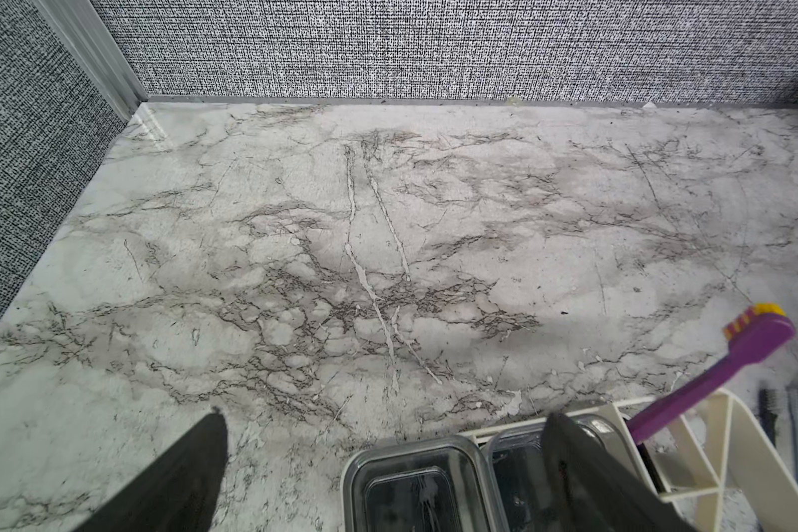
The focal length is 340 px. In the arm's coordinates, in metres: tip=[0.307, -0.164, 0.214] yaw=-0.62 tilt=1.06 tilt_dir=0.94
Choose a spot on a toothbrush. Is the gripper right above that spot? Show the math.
Toothbrush: pixel (759, 331)
Going straight down, the gripper lands at: (374, 462)
Gap right in the image: about 0.168 m
Gap up in the image: about 0.038 m
Image right, in the arm's axes = (cos(yaw), sin(yaw)) = (cos(-0.62), sin(-0.62)) = (0.814, -0.581)
Image up, in the arm's axes = (-sin(yaw), cos(yaw)) = (0.581, 0.814)
Move = gap right * image right + gap up * image up = 0.168 * (0.814, -0.581) + 0.038 * (0.581, 0.814) = (0.159, -0.067) m
New position = tip + move = (0.307, -0.164) + (0.159, -0.067) = (0.466, -0.231) m
Distance to move = sqrt(0.159^2 + (-0.067)^2) = 0.173 m
Lined up (within 0.02 m)? 0.173 >= 0.02, so no
